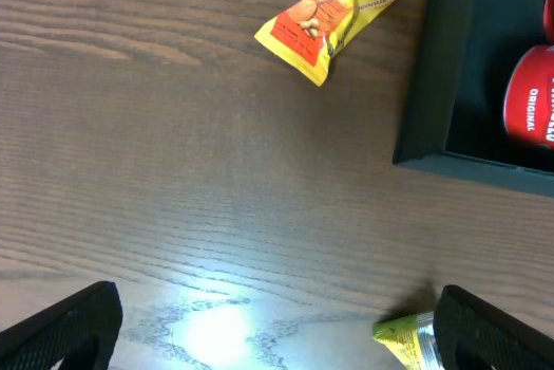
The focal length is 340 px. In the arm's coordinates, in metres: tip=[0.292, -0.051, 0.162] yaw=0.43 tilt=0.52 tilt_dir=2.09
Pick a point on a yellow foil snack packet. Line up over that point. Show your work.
Yellow foil snack packet: pixel (306, 35)
Spot straight below the gripper: (284, 237)
Gap right in the picture ≈ 0.015 m
Gap up in the picture ≈ 0.148 m
Picture right, in the arm's axes = (cos(yaw), sin(yaw)) = (cos(0.43), sin(0.43)) = (0.909, 0.417)
Picture up, in the arm's axes = (-sin(yaw), cos(yaw)) = (-0.417, 0.909)
Move = gap right × picture right + gap up × picture up = 0.015 × (0.909, 0.417) + 0.148 × (-0.417, 0.909) = (-0.048, 0.141) m
New position = tip + move = (0.292, -0.051) + (-0.048, 0.141) = (0.244, 0.090) m
Length of the move = √((-0.048)² + 0.141²) = 0.149 m
Lined up before moving (within 0.02 m)? 0.149 ≥ 0.02, so no
